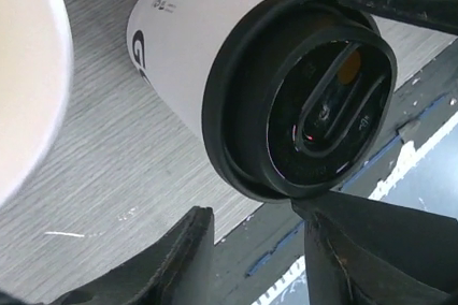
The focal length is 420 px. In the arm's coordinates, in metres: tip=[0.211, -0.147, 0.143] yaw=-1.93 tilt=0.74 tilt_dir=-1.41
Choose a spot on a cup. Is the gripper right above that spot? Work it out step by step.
Cup: pixel (278, 77)
Where the gripper would land: (225, 190)
Gap right in the picture ≈ 0.014 m
Gap up in the picture ≈ 0.046 m
Picture right, in the arm's axes = (cos(yaw), sin(yaw)) = (cos(-1.93), sin(-1.93)) = (-0.352, -0.936)
Picture up, in the arm's axes = (-sin(yaw), cos(yaw)) = (0.936, -0.352)
Move = gap right × picture right + gap up × picture up = 0.014 × (-0.352, -0.936) + 0.046 × (0.936, -0.352) = (0.038, -0.029) m
Goal = tip + move = (0.211, -0.147) + (0.038, -0.029) = (0.249, -0.176) m
Distance to move = √(0.038² + (-0.029)²) = 0.048 m
Lined up (within 0.02 m)? 0.048 ≥ 0.02, so no
